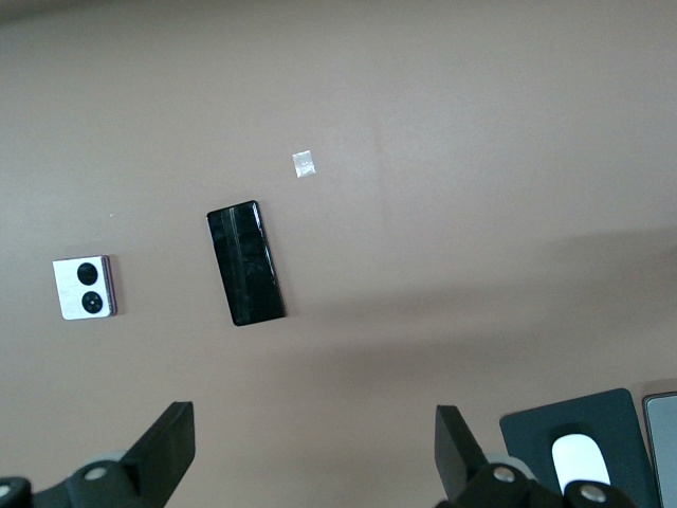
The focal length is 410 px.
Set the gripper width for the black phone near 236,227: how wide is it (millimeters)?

71

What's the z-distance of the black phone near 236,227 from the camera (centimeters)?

53.3

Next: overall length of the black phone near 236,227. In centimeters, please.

15.4

